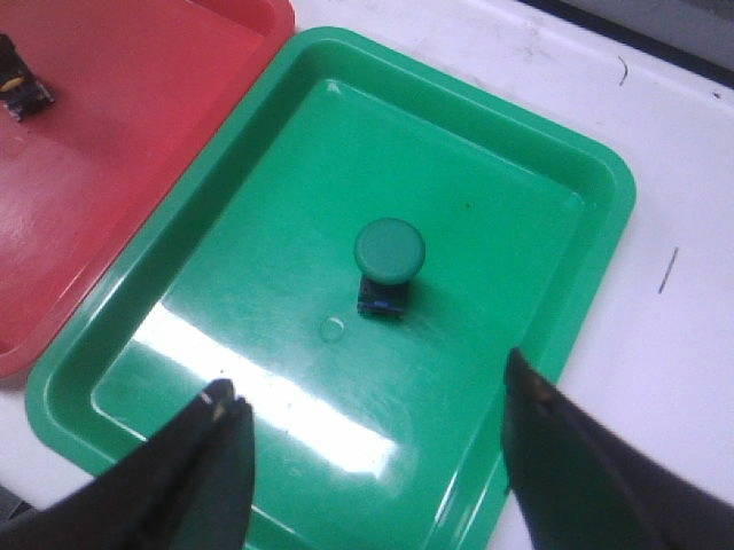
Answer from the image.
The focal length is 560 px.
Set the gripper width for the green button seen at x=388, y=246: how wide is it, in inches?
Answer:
1.4 in.
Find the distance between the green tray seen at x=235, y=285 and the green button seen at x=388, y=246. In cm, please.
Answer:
11.9 cm.
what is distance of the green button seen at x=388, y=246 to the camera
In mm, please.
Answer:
295 mm.
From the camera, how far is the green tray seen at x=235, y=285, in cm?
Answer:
36.3 cm.
